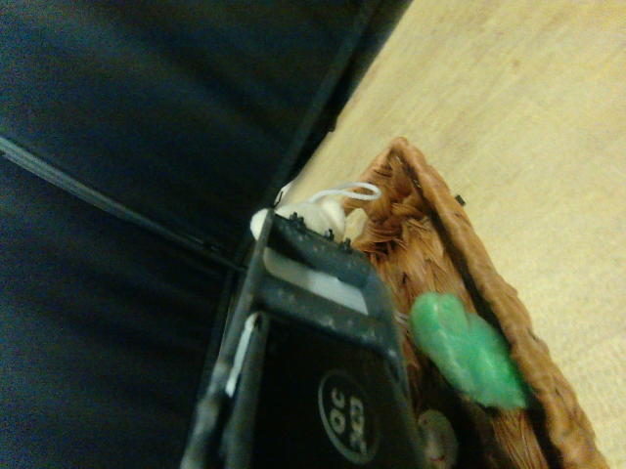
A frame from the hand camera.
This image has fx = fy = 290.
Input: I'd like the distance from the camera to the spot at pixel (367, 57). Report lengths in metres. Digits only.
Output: 0.415
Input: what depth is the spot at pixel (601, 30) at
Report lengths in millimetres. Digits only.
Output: 178
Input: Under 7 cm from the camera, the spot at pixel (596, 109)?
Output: no
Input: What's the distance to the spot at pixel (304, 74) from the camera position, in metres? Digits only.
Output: 0.407
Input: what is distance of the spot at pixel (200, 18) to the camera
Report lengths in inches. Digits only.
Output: 14.5
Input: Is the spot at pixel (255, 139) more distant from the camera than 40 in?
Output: no
